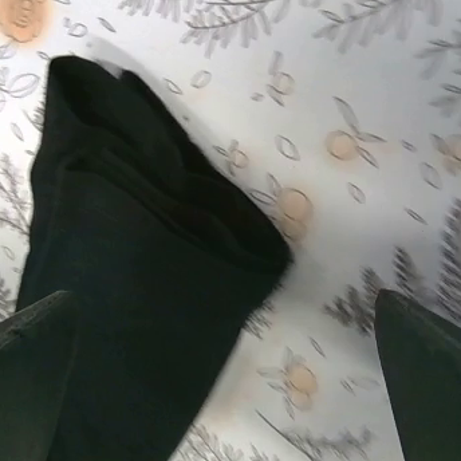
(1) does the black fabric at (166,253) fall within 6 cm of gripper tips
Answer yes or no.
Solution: yes
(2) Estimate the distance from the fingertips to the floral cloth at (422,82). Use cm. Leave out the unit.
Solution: 8.0
